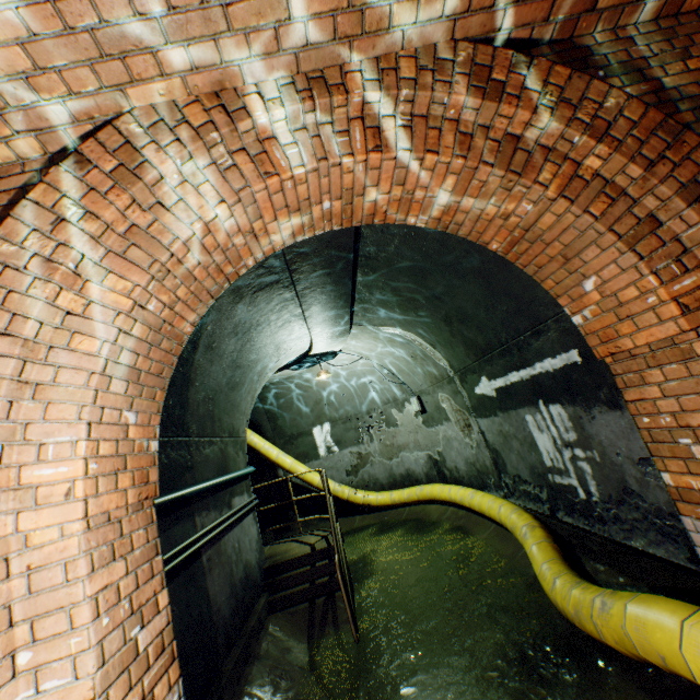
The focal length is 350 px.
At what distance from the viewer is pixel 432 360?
760 cm

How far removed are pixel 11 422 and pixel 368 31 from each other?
8.80ft

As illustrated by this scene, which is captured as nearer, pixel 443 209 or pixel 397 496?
pixel 443 209

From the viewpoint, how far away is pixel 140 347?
2.02m

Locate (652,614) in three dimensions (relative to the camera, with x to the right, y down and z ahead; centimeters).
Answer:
(195, 170, 226)

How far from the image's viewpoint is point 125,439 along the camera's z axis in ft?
6.48

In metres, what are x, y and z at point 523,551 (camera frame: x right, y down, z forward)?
(2.61, 3.04, 5.27)

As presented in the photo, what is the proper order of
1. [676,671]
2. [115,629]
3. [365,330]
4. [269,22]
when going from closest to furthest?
1. [115,629]
2. [269,22]
3. [676,671]
4. [365,330]

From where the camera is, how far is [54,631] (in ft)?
4.89

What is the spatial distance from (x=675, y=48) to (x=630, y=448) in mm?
3174

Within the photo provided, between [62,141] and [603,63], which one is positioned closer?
[62,141]

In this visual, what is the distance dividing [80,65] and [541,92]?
244cm

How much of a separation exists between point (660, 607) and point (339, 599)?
423 centimetres

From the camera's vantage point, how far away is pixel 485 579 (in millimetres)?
5160

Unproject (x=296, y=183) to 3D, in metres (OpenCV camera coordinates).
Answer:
(-0.32, -1.01, 2.13)

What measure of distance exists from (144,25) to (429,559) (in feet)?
26.3

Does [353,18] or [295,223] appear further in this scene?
[295,223]

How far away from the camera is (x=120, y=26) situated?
1.64m

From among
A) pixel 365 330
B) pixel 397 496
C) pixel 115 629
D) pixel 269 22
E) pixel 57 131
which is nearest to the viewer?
pixel 115 629

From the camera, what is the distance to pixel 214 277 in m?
2.39

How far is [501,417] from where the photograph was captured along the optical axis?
5828mm

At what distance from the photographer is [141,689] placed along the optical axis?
1.68 m

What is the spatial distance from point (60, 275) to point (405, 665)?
5127mm
